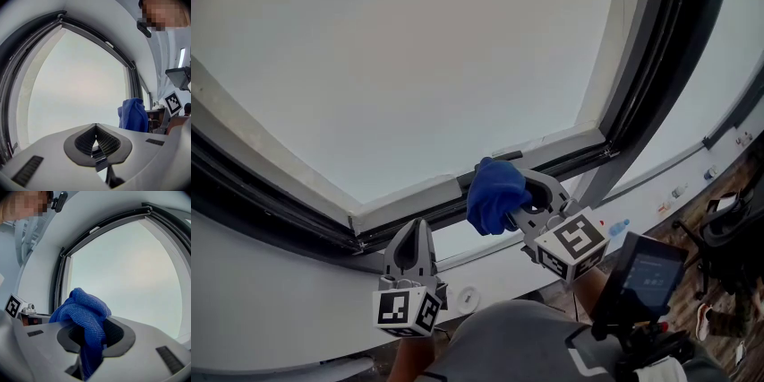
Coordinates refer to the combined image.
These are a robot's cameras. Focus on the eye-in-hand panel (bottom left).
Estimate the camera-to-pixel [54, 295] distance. Depth: 41 centimeters.
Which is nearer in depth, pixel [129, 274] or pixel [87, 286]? Pixel [129, 274] is closest.
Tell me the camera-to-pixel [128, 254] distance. I'd estimate 23 centimeters.
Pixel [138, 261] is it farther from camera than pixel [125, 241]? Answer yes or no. No.
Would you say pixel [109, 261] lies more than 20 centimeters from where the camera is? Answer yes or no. Yes.
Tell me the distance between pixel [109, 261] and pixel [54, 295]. It's about 48 centimeters.
